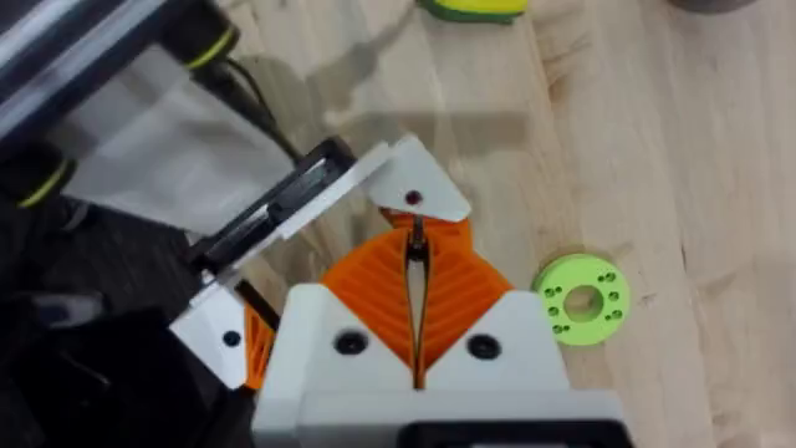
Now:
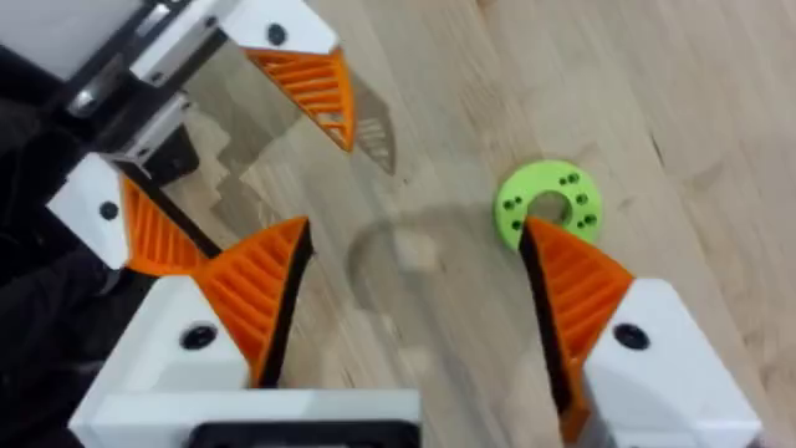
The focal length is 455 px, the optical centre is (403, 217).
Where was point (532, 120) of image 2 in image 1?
[582, 213]
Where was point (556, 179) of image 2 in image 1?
[595, 276]
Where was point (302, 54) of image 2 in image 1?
[437, 219]
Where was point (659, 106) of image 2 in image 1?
[695, 217]
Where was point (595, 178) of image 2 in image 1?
[626, 275]
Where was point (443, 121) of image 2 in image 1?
[498, 201]
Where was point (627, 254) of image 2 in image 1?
[637, 340]
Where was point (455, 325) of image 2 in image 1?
hidden
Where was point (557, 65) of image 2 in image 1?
[615, 165]
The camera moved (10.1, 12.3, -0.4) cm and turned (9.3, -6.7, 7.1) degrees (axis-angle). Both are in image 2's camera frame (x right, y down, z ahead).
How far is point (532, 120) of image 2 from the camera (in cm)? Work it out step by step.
In image 1: (582, 213)
Lens distortion: small
With the camera's turn undone = (582, 213) rotated by (-9.3, 6.7, -7.1) degrees = (651, 262)
Parallax in y = 262 - 120 = 142 px
Pixels from centre = 262 - 217 = 45 px
Depth = (focal length * move down - pixels from centre * move ahead) / parallax = (455 * 12.3 - 45 * (-0.4)) / 142 = (5596.5 - (-18)) / 142 = 5614.5 / 142 = 39.5 cm
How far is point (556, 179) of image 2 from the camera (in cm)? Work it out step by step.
In image 1: (595, 276)
Lens distortion: small
With the camera's turn undone = (595, 276) rotated by (-9.3, 6.7, -7.1) degrees = (680, 329)
Parallax in y = 329 - 179 = 150 px
Pixels from centre = 329 - 217 = 112 px
Depth = (focal length * move down - pixels from centre * move ahead) / parallax = (455 * 12.3 - 112 * (-0.4)) / 150 = (5596.5 - (-44.8)) / 150 = 5641.3 / 150 = 37.6 cm
